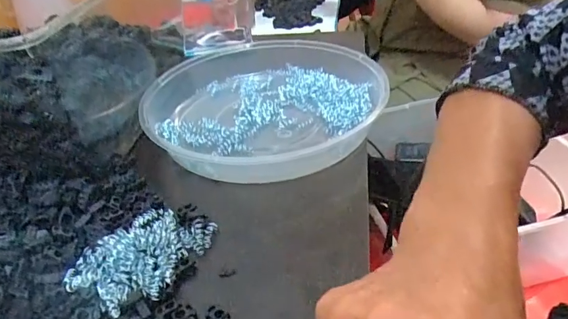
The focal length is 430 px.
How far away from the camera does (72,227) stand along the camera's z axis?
31.1cm

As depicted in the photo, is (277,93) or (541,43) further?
(277,93)

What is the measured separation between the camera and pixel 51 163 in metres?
0.334

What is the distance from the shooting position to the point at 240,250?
30.7 cm

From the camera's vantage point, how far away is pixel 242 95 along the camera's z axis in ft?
1.548

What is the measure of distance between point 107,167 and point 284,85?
210 millimetres

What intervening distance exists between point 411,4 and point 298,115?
18.16 inches

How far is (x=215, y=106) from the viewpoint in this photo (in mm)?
476

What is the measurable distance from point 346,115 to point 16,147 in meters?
0.282

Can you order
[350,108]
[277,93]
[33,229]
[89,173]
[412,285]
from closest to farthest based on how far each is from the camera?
[412,285] < [33,229] < [89,173] < [350,108] < [277,93]

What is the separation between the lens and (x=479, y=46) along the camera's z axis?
312 mm

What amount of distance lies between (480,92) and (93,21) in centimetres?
33.6

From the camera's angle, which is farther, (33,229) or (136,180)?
(136,180)

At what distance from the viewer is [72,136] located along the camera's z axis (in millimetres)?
332

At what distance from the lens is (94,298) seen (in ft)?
0.846

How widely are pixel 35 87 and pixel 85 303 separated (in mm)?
170

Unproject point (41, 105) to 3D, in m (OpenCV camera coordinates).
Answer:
(-0.174, -0.038, 0.308)

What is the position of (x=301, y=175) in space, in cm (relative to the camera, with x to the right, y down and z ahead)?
(1.5, 1.4, 36.3)

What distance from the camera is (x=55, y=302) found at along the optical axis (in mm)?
253

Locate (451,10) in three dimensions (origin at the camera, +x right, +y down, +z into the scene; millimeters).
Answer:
(300, -267, 771)

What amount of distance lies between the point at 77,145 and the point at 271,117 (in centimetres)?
17.9

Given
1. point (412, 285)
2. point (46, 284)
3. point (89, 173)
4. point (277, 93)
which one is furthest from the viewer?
point (277, 93)

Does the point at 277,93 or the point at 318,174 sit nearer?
the point at 318,174
